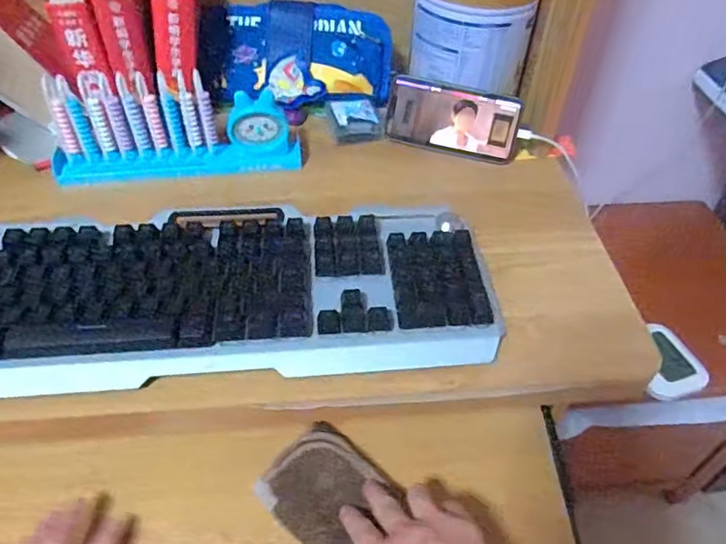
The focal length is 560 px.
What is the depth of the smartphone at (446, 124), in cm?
62.6
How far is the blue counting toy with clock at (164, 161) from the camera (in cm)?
57.4
